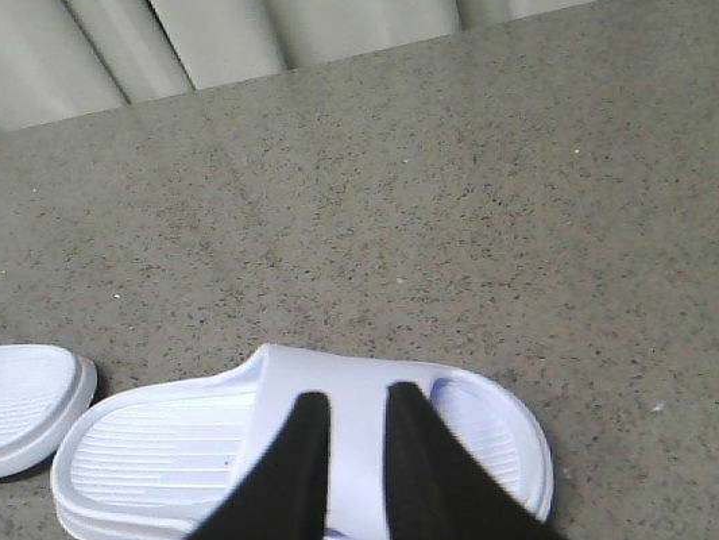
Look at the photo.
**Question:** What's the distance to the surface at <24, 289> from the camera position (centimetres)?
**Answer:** About 49.9 cm.

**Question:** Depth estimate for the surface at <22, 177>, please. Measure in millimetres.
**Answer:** About 626 mm.

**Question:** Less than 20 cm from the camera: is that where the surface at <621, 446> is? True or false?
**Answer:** False.

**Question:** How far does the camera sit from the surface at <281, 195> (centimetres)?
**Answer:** About 49.2 cm.

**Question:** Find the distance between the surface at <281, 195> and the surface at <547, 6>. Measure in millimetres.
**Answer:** About 287 mm.

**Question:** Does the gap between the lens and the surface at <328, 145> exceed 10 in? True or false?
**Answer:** True.

